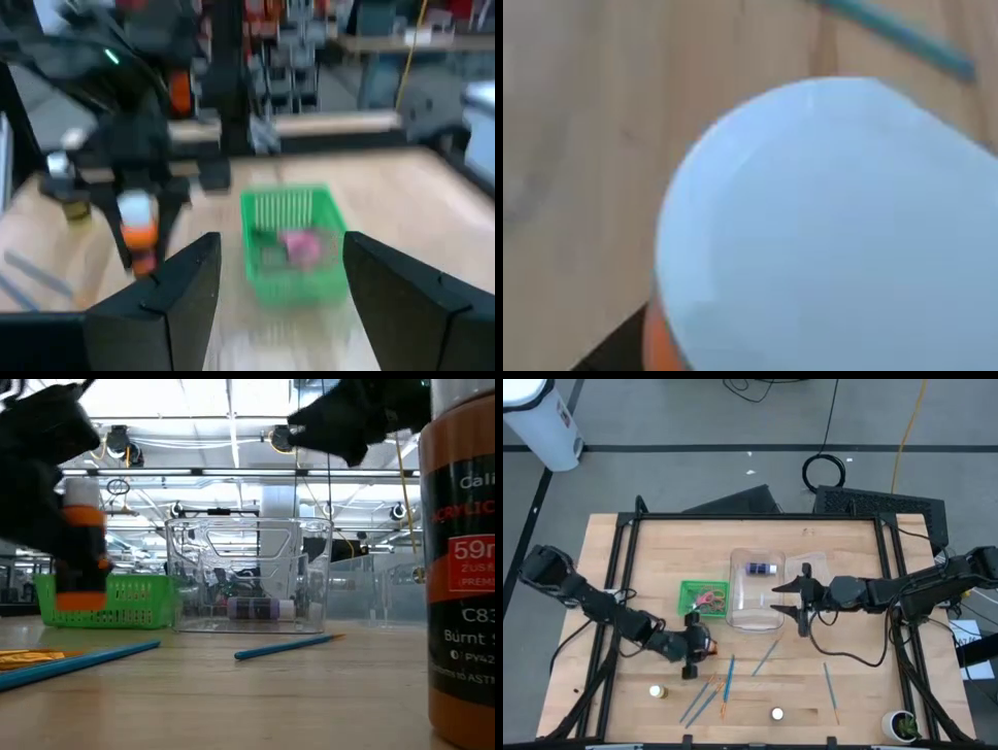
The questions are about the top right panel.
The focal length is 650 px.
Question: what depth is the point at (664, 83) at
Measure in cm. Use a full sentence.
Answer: From where the picture was taken, the point at (664, 83) is about 21.1 cm away.

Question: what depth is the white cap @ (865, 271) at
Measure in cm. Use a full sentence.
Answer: From where the picture was taken, the white cap @ (865, 271) is about 5.5 cm away.

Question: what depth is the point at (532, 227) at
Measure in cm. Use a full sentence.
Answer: From where the picture was taken, the point at (532, 227) is about 18.0 cm away.

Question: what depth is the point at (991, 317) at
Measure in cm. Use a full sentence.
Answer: From where the picture was taken, the point at (991, 317) is about 5.5 cm away.

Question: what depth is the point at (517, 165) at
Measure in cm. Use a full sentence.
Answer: From where the picture was taken, the point at (517, 165) is about 19.1 cm away.

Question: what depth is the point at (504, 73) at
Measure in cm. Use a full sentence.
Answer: From where the picture was taken, the point at (504, 73) is about 20.8 cm away.

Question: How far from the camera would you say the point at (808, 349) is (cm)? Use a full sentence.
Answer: In camera coordinates, the point at (808, 349) has a depth of 5.3 cm.

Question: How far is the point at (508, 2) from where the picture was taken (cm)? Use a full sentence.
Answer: Along the camera's viewing axis, the point at (508, 2) is 22.5 cm out.

